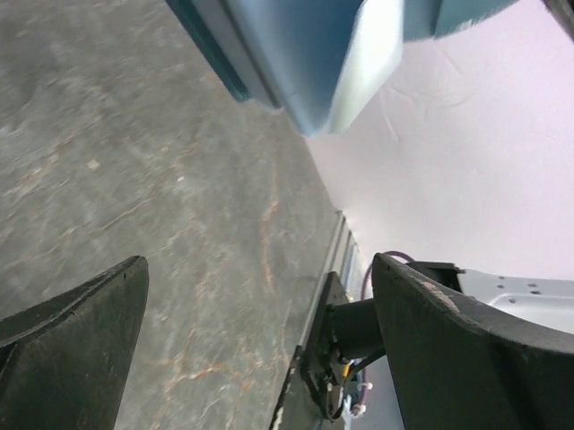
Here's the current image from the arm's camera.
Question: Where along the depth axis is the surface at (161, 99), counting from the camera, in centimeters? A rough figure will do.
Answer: The surface at (161, 99) sits about 29 centimeters away.

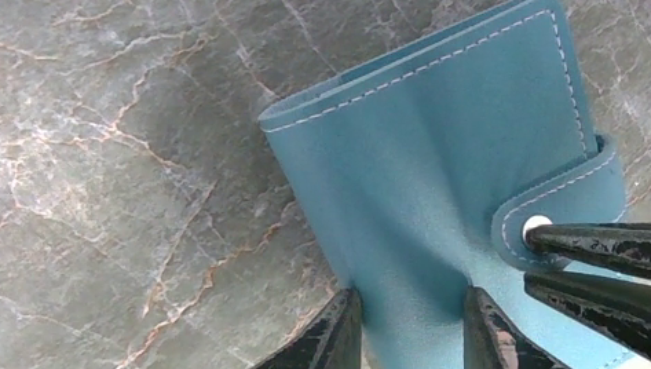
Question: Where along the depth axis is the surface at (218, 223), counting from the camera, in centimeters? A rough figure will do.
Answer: The surface at (218, 223) sits about 15 centimeters away.

